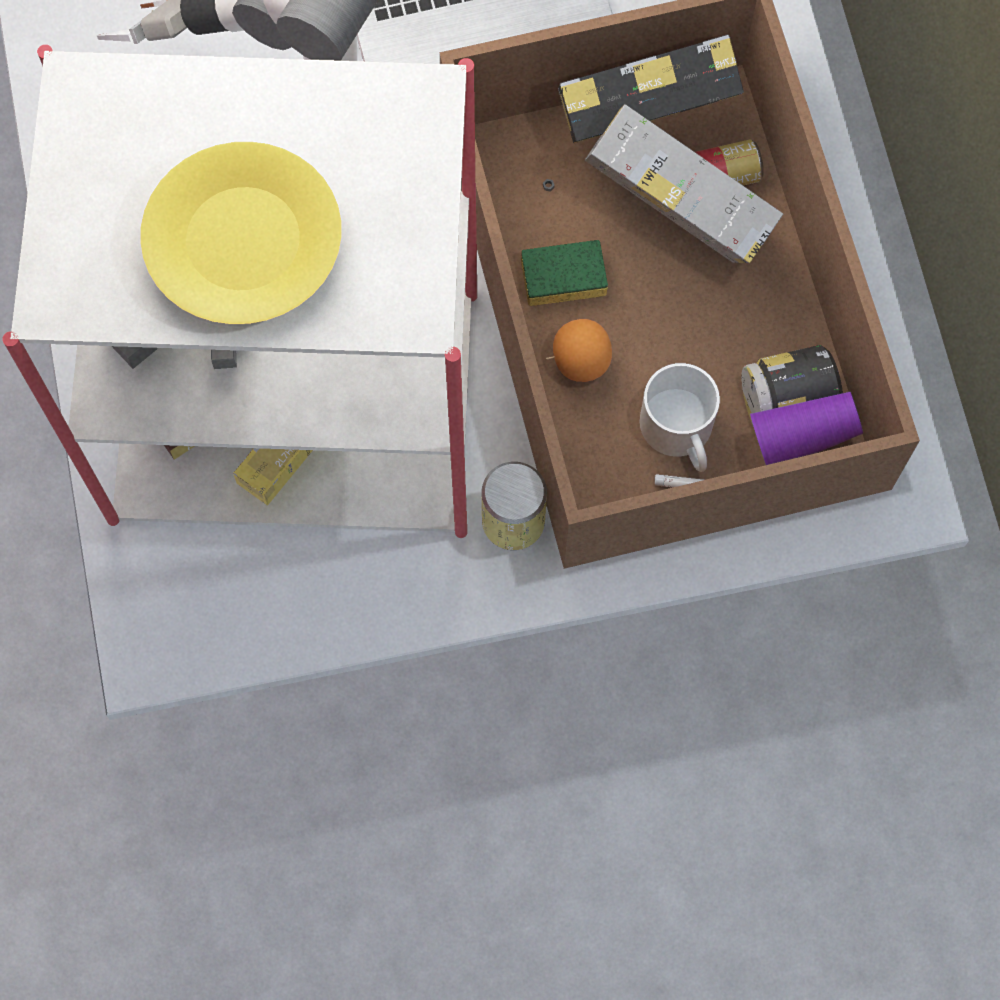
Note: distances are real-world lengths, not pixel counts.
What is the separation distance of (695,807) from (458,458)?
0.990 m

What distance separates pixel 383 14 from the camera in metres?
2.632

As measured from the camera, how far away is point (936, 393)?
3.165 metres

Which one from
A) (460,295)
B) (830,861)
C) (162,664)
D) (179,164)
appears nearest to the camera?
(179,164)

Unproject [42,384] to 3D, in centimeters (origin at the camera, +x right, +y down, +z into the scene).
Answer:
(-44.5, -11.2, 201.7)

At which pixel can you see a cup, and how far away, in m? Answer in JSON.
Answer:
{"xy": [806, 427], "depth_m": 2.341}

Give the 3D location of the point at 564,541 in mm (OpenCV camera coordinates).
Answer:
(73, 47, 2338)

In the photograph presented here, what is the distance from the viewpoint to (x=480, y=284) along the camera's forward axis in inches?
99.58

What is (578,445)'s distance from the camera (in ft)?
8.074

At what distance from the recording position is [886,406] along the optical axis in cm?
233.7

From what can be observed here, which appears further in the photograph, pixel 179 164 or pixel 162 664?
pixel 162 664

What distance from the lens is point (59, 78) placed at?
2.000 metres

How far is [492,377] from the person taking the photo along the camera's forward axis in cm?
249.1

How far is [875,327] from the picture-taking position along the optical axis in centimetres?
232.9

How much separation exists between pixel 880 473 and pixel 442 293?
67.7cm

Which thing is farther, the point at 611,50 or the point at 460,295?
the point at 611,50

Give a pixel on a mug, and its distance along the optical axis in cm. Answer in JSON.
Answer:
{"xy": [680, 412], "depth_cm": 247.0}

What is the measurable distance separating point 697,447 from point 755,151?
397mm

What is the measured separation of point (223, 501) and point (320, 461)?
12.3 centimetres
